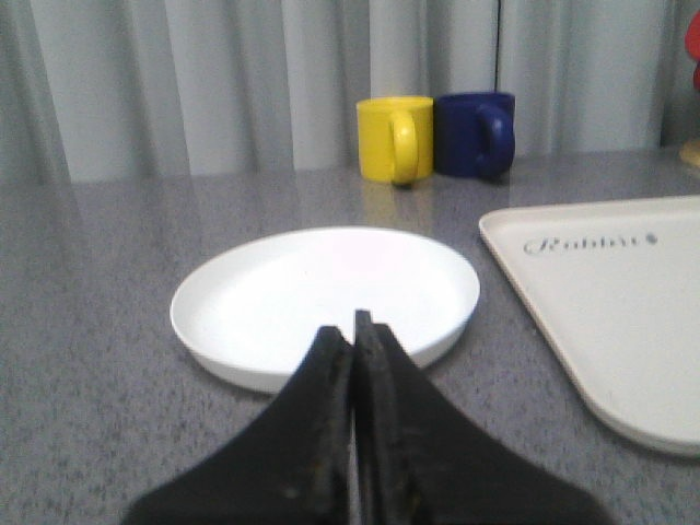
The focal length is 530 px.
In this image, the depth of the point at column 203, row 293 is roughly 13.7 in.
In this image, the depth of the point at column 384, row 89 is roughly 25.8 in.
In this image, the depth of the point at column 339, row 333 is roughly 4.5 in.
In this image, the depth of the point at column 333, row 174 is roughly 26.1 in.
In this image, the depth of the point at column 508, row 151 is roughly 21.4 in.
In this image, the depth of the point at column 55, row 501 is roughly 8.3 in.
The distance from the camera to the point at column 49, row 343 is 12.8 in.
